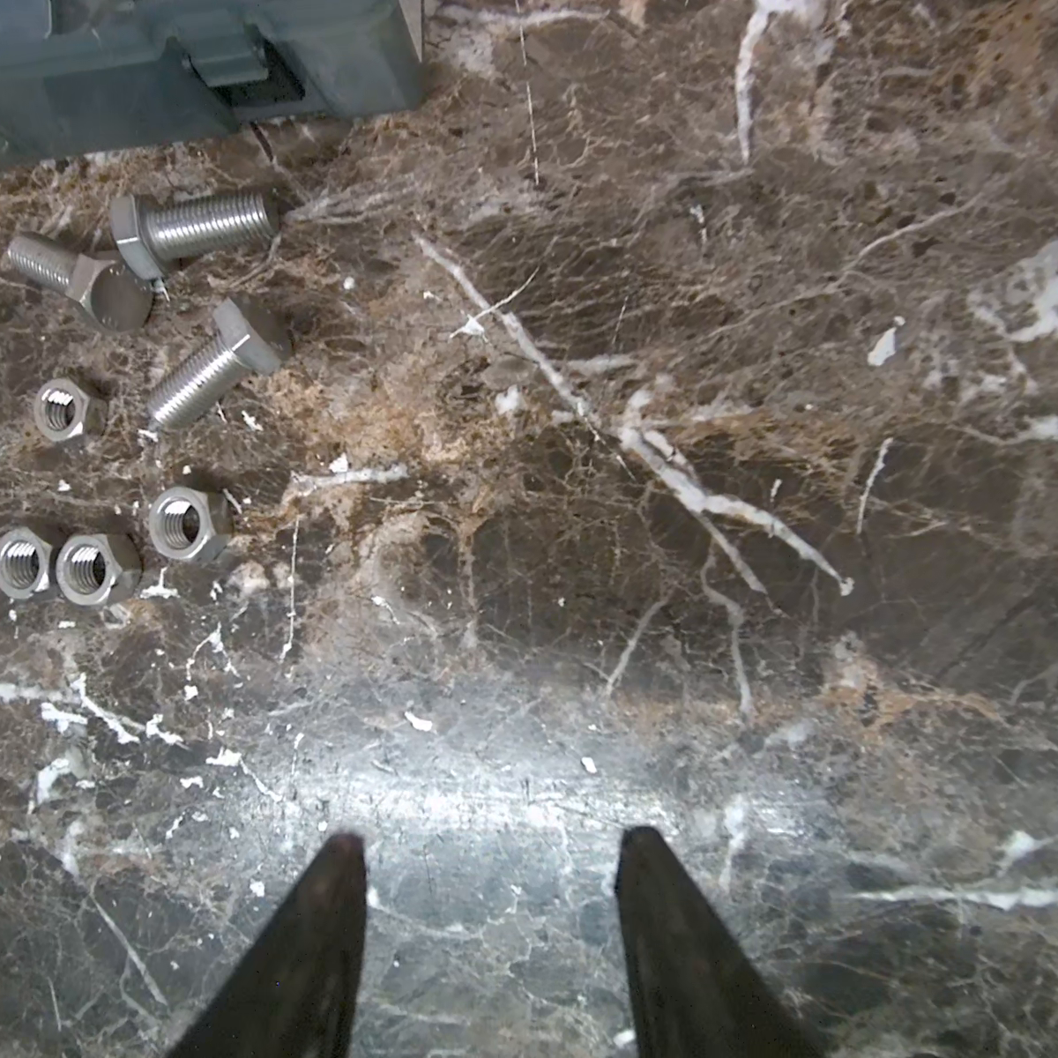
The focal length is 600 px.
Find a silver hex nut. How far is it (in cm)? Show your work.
Pixel: (98, 570)
Edges: (55, 570), (142, 570)
Size in pixels = 142 - 55 = 87 px
Real size ~ 2.9 cm
Distance = focal length * real size / size in pixels = 600 * 2.9 / 87 = 20.0 cm
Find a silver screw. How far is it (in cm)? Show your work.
Pixel: (186, 229)
Edges: (113, 237), (276, 233)
Size in pixels = sqrt((276 - 113)**2 + (237 - 233)**2) = 163 px
Real size ~ 5.1 cm
Distance = focal length * real size / size in pixels = 600 * 5.1 / 163 = 18.8 cm
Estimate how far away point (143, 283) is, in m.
0.211
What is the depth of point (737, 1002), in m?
0.062
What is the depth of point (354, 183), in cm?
20.5
